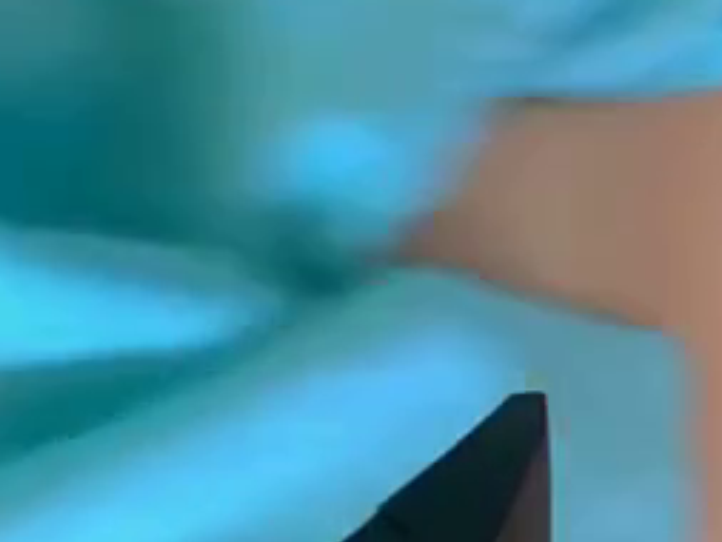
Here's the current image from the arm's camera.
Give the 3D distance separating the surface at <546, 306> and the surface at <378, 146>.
The surface at <378, 146> lies at a distance from the surface at <546, 306> of about 46 mm.
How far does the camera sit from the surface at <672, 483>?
The camera is separated from the surface at <672, 483> by 194 mm.
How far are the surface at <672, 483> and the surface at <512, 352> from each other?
Measured in 3D, the distance from the surface at <672, 483> to the surface at <512, 352> is 50 mm.
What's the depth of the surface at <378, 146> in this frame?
The surface at <378, 146> is at a depth of 169 mm.
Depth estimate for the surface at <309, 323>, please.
The surface at <309, 323> has a depth from the camera of 169 mm.
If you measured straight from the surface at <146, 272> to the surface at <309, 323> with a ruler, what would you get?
The segment joining the surface at <146, 272> and the surface at <309, 323> has a length of 28 mm.
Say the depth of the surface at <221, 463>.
The distance between the lens and the surface at <221, 463> is 165 mm.
